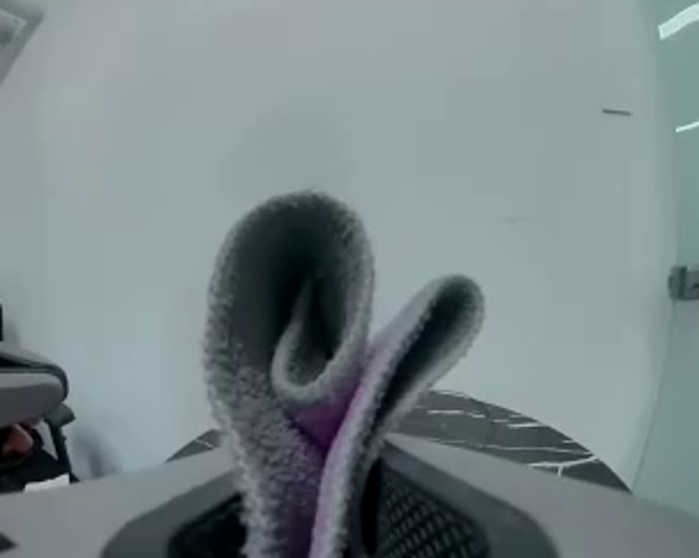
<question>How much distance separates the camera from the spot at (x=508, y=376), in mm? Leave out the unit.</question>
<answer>817</answer>
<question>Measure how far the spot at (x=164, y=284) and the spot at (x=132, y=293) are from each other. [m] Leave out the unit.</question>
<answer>0.126</answer>
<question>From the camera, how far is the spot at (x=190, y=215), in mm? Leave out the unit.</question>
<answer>859</answer>
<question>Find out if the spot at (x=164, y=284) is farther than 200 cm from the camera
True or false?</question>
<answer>False.</answer>
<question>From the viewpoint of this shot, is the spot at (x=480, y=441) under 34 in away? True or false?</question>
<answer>True.</answer>
